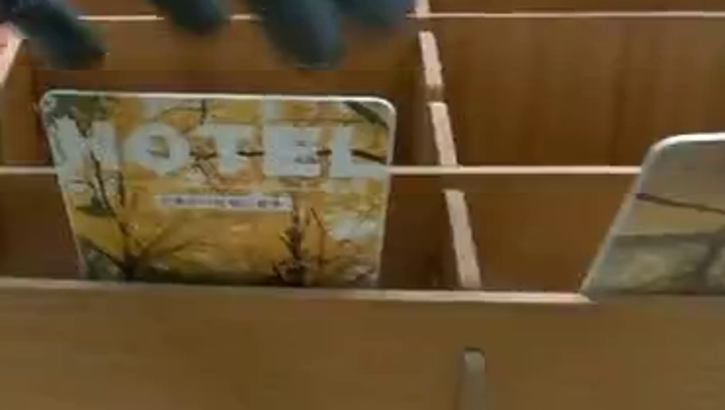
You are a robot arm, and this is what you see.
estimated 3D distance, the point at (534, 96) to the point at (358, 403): 9.6 cm
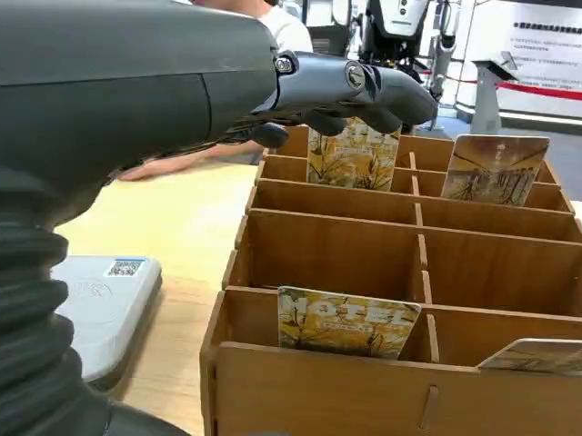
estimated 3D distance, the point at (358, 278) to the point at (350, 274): 0.6 cm
